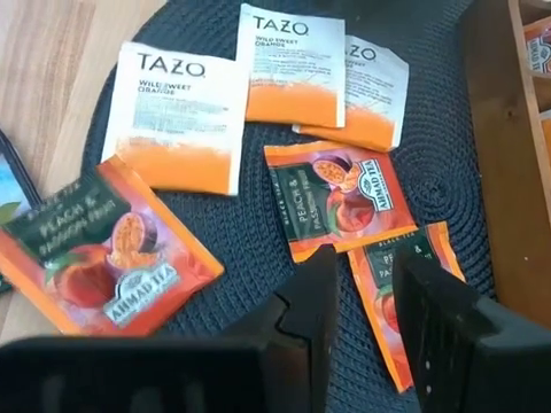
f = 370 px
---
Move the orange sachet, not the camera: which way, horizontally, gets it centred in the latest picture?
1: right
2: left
1
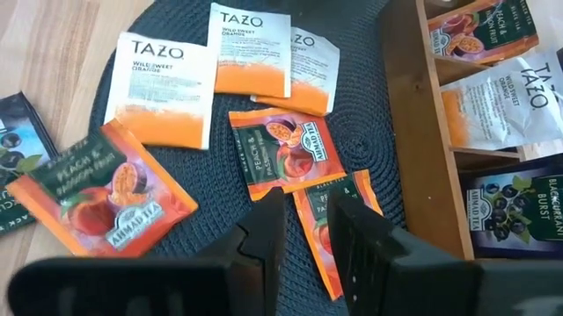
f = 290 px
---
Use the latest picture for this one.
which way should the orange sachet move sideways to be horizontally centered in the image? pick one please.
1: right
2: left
1
